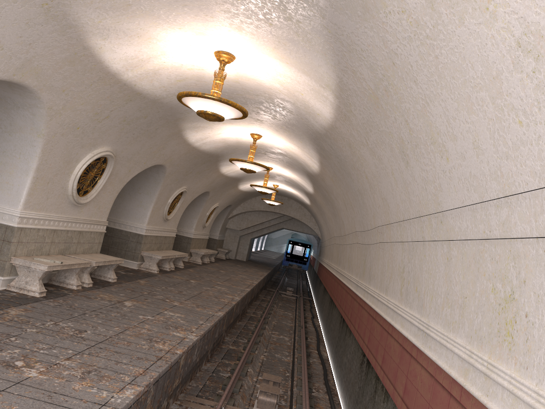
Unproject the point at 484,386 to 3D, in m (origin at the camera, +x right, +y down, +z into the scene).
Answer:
(1.28, 1.11, 2.87)

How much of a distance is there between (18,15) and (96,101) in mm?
2478

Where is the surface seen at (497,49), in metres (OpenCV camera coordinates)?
(1.13, -0.78, 2.38)

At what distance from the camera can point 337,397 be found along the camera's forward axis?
8.96 m

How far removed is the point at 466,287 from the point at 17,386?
367 centimetres

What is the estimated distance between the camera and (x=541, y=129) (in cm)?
224

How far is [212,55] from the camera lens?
6.68 m

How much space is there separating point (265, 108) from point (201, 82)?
4.74ft

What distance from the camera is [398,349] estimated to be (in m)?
5.11

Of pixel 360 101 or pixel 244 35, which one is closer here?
pixel 360 101

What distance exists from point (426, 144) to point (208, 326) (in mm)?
5220

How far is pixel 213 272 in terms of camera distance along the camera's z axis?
1708 centimetres

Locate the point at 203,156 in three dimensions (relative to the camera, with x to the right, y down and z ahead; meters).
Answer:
(-1.95, -1.34, 13.26)

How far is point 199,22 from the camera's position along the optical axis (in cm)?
569

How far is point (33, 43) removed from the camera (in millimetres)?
5388

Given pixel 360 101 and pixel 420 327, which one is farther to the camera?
pixel 360 101

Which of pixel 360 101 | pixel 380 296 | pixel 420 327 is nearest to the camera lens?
pixel 420 327

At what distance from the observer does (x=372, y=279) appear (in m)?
7.60

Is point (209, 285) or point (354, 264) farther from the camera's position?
point (209, 285)

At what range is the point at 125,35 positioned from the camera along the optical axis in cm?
596

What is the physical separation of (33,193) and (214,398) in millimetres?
4345

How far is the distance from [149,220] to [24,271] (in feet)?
20.0

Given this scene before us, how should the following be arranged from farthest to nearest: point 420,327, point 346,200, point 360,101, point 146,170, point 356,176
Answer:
point 146,170 → point 346,200 → point 356,176 → point 360,101 → point 420,327
